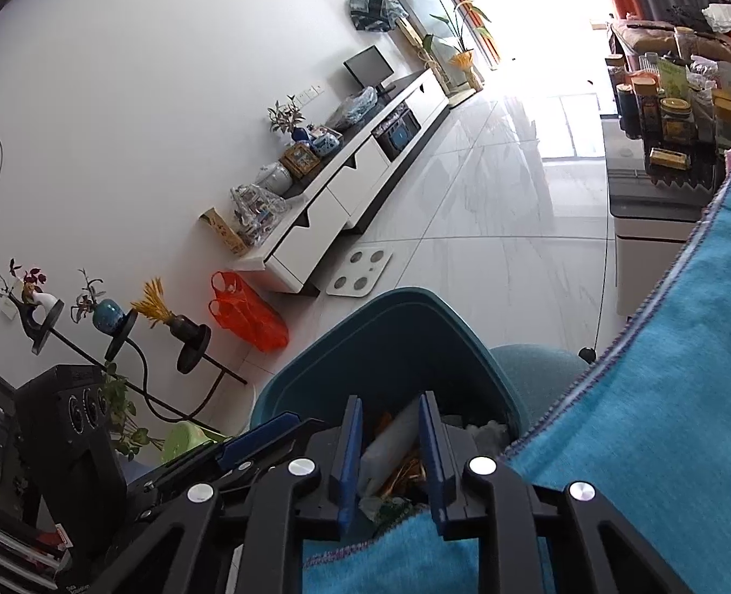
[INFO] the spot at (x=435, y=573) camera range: 0.3 ft
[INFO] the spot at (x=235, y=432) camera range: 4.4 ft
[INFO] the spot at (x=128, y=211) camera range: 4.0 ft
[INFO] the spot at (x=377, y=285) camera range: 4.6 ft
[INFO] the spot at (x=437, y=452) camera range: 0.3 ft
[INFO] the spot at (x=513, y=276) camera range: 3.4 ft
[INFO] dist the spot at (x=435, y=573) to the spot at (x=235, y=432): 4.9 ft
